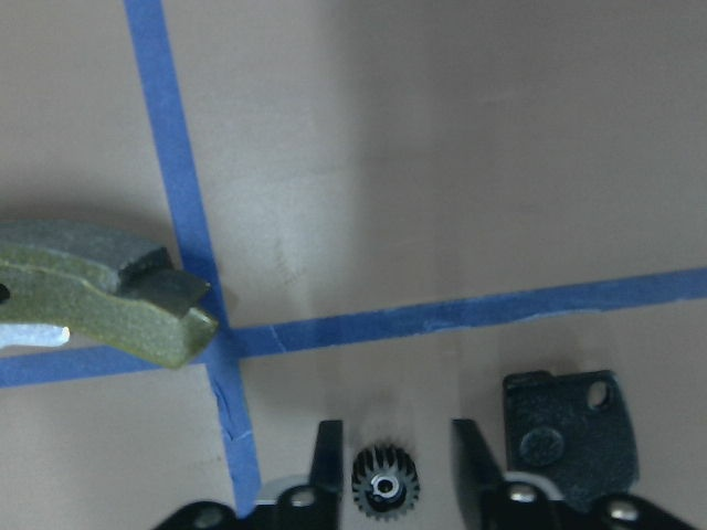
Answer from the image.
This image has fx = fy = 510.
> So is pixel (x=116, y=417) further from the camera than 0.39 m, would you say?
no
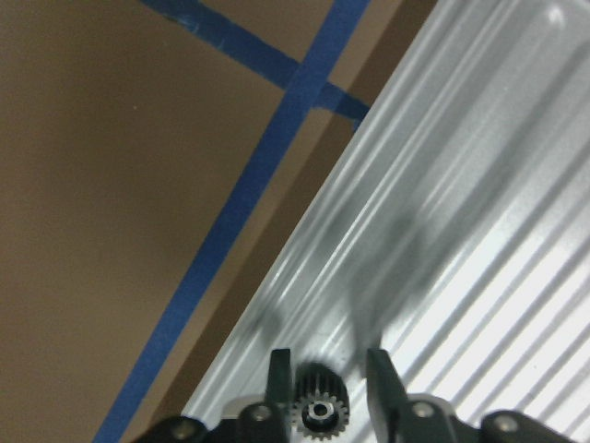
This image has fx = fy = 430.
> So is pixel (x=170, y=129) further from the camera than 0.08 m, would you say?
yes
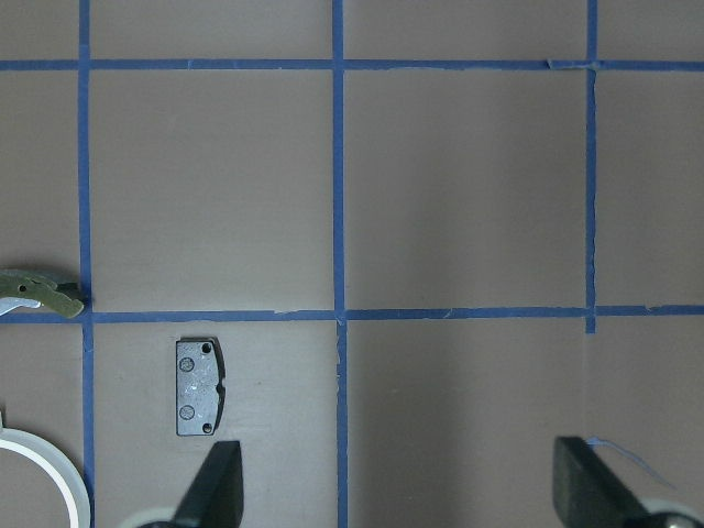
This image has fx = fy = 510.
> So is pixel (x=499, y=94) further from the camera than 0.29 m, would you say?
yes
